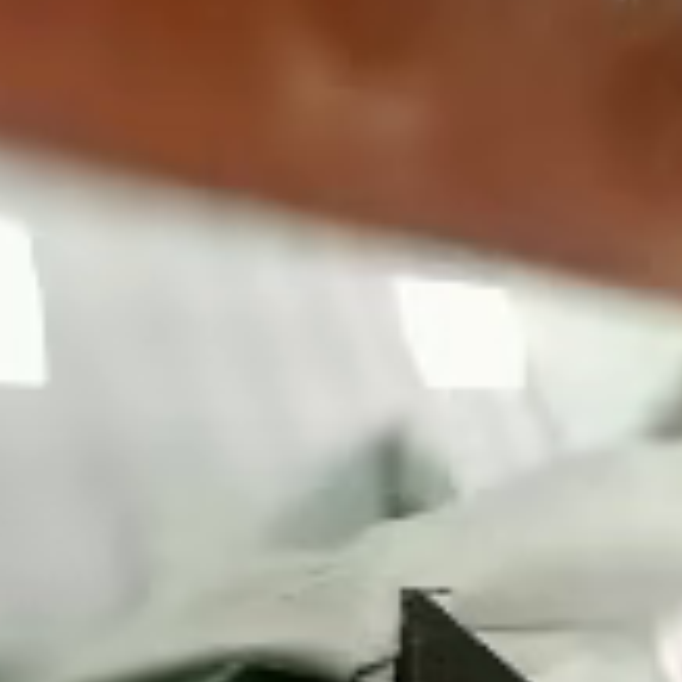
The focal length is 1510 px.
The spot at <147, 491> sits 75.7 centimeters from the camera.
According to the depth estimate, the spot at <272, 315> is 91.4 centimeters from the camera.
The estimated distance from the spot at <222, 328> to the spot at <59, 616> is 24.1 centimeters.
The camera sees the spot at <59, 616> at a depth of 67.6 centimeters.
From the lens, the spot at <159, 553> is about 74.0 centimeters away.
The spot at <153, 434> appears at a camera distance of 78.1 centimeters.
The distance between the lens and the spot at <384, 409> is 95.1 centimeters.
